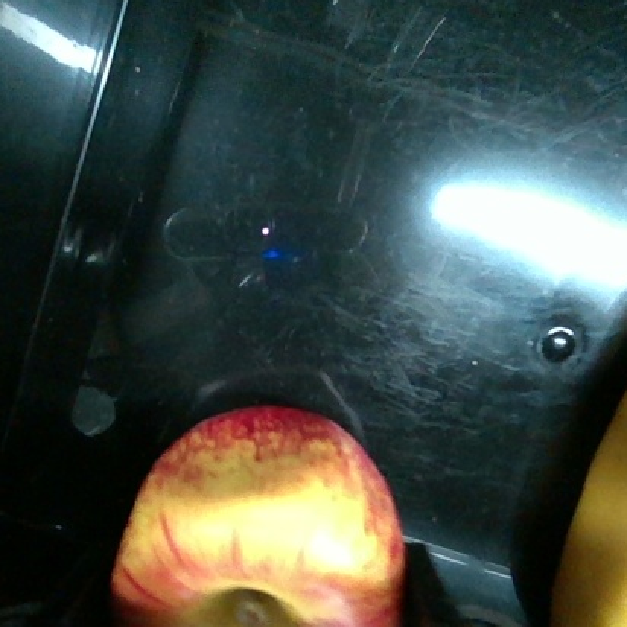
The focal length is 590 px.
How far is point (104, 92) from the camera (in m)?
0.16
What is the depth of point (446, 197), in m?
0.17
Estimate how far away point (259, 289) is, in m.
0.17
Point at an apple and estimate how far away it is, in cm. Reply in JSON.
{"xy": [256, 583], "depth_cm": 11.8}
